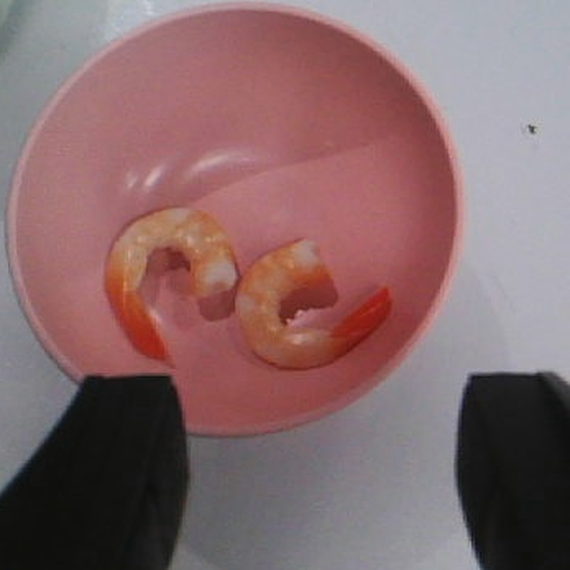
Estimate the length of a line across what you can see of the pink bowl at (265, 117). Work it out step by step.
True size ≈ 13.0 cm
Edge pixels: (37, 125), (437, 305)
Size in the image = √((437 − 37)² + (305 − 125)²) = 439 px
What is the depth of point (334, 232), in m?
0.278
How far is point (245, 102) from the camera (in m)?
0.280
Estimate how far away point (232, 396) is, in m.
0.247
